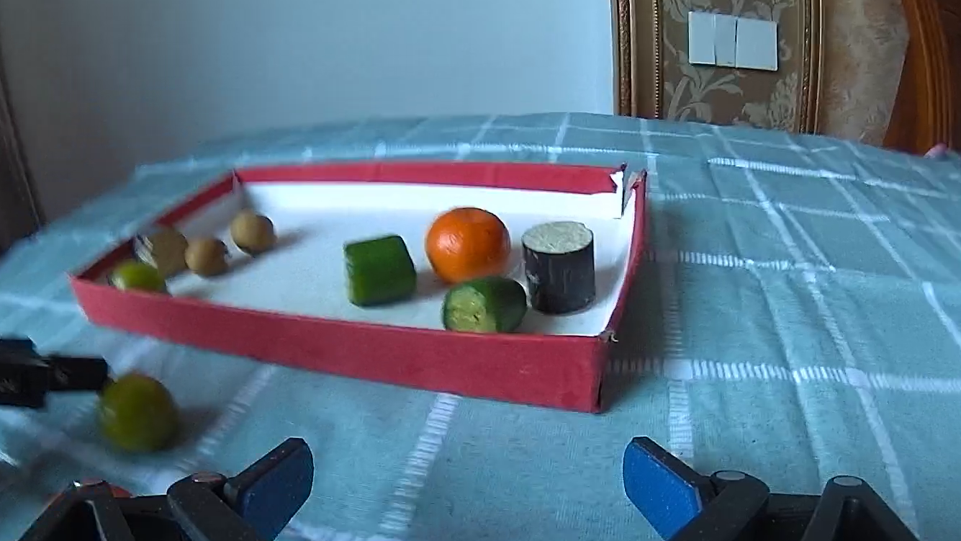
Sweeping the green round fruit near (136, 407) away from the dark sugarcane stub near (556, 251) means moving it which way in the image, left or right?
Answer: left
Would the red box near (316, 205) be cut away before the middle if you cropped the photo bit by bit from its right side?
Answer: no
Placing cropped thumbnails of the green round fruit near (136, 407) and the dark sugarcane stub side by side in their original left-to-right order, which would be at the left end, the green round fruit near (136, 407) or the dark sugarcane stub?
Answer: the green round fruit
